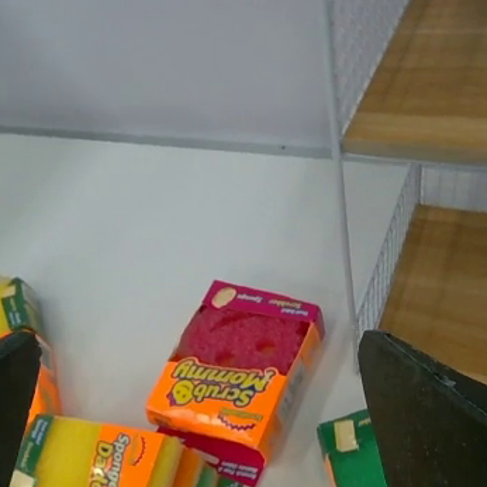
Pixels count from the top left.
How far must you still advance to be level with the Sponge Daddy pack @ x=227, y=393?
~12.2 cm
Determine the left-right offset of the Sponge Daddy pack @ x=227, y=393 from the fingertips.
Right by 1.8 cm
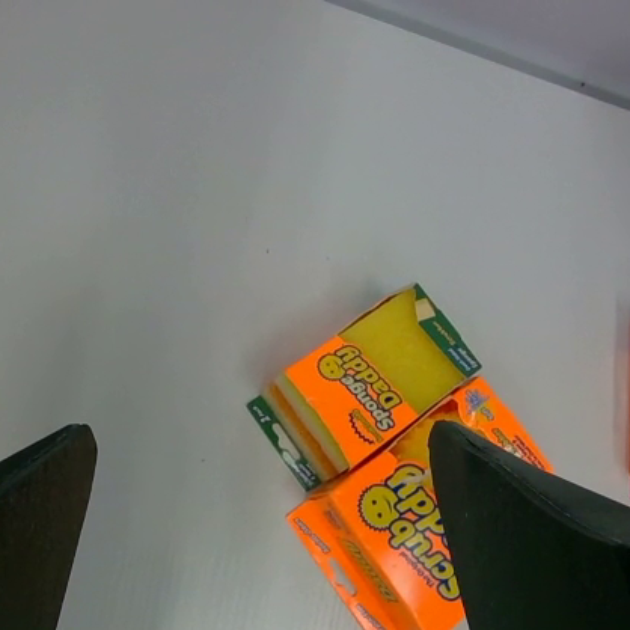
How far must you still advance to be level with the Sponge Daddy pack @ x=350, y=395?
~12.8 cm
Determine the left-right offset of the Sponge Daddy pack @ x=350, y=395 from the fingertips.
Right by 5.3 cm
